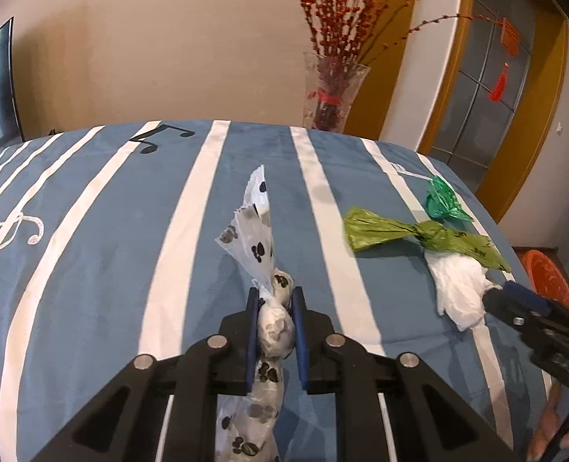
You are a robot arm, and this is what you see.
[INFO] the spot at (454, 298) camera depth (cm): 15.8
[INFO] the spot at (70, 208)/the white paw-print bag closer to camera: white paw-print bag
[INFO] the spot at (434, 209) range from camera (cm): 26.5
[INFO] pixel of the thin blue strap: Thin blue strap not visible.
